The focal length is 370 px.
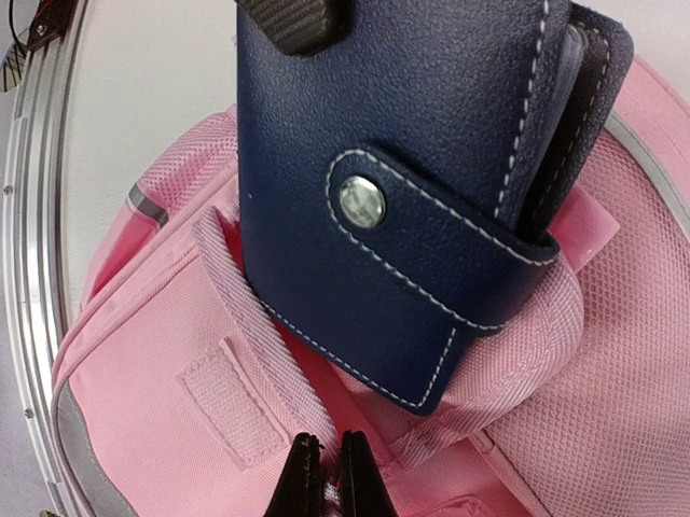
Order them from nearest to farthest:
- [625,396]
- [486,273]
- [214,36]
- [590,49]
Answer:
[590,49] → [486,273] → [625,396] → [214,36]

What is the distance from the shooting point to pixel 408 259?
0.068m

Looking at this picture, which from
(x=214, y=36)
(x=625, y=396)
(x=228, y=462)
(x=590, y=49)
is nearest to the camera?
(x=590, y=49)

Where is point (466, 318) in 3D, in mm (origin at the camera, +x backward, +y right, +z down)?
(-68, 25, 11)

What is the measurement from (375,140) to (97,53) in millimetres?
398

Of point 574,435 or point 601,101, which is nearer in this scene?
point 601,101

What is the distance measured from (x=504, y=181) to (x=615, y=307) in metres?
0.073

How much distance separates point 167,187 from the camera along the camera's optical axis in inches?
7.66

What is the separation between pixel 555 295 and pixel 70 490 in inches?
18.30

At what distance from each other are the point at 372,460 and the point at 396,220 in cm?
5.4

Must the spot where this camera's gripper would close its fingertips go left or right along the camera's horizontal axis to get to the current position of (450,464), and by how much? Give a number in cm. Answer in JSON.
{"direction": "right", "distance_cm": 3.3}

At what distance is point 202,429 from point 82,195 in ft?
0.937

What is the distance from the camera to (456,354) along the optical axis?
79mm

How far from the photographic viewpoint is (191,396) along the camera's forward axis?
0.375ft

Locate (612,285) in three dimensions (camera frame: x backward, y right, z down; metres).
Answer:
(-0.093, 0.085, 0.008)

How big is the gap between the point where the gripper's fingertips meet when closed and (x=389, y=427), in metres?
0.020

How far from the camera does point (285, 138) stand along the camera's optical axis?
3.02 inches

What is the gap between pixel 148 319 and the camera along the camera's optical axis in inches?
5.00

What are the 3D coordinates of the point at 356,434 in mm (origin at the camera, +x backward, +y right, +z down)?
(-86, 5, 44)

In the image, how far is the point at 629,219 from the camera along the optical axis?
3.65 inches

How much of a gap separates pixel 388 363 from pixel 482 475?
5.5cm

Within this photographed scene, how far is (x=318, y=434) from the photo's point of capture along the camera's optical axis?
9.1cm

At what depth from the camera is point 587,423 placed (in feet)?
0.288

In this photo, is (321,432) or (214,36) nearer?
(321,432)

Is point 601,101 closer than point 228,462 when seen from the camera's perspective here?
Yes

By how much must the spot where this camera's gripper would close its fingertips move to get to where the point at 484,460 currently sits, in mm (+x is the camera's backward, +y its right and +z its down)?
(-5, 44, 12)

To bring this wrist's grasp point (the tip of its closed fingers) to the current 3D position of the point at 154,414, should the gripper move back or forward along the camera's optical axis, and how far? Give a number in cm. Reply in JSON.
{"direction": "forward", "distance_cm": 2.4}
